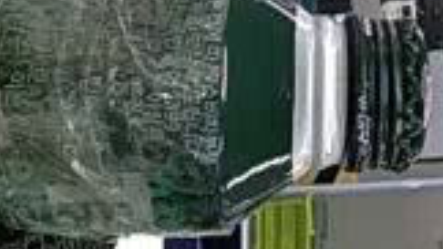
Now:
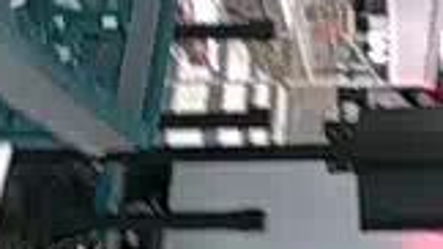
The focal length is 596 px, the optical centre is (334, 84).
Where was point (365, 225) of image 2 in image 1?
out of view
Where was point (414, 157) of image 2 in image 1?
out of view
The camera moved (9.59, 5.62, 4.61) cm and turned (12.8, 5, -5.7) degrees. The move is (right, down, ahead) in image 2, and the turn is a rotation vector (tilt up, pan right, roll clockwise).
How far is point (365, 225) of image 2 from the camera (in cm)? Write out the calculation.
Same point in image 1: out of view, so can't triangulate
Estimated depth ≈ 156.2 cm
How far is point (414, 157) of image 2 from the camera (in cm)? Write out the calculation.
Same point in image 1: out of view, so can't triangulate
Estimated depth ≈ 147.1 cm
